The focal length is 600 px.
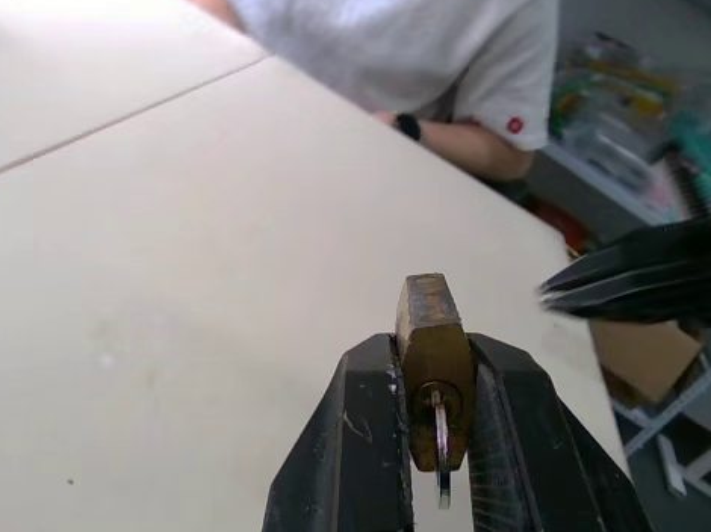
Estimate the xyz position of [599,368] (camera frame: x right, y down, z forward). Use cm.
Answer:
(17.9, 7.5, 42.7)

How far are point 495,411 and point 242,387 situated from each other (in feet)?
0.62

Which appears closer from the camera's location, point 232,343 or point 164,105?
point 232,343

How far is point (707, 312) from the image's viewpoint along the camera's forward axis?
196 millimetres

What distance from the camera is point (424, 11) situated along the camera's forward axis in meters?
0.73

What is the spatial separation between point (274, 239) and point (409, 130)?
1.422 ft

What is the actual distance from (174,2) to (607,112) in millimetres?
1085

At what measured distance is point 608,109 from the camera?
137.4 cm

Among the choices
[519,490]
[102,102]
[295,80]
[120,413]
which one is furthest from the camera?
[295,80]

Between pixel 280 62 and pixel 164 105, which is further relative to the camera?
pixel 280 62

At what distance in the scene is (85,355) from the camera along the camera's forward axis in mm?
223

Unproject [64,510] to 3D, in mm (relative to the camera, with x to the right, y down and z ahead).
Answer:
(-87, 73, 175)

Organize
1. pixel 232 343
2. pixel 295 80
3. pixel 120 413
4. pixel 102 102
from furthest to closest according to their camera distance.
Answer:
pixel 295 80, pixel 102 102, pixel 232 343, pixel 120 413

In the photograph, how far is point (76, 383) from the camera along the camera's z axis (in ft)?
0.70

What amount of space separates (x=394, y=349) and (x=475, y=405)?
16 mm

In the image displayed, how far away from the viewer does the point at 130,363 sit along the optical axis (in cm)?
23.1

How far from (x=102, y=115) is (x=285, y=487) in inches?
13.77

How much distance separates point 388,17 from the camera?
2.397 feet

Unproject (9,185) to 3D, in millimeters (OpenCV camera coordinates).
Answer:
(-157, -37, 276)

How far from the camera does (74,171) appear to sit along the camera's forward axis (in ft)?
1.01

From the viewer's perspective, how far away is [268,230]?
356 millimetres

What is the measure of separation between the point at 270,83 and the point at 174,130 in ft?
0.62
